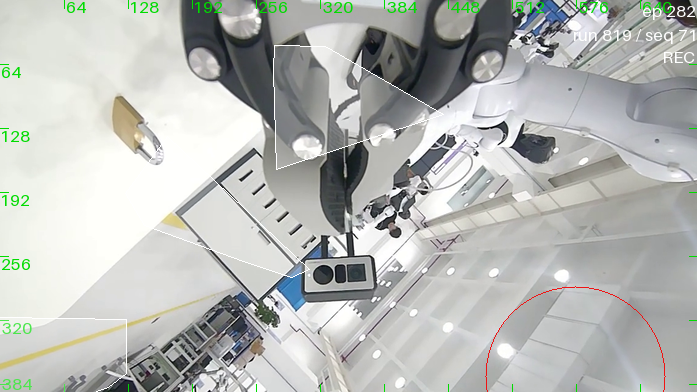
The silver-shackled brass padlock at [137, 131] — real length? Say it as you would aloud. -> six centimetres
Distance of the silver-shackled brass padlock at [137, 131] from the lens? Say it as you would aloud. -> twenty-seven centimetres
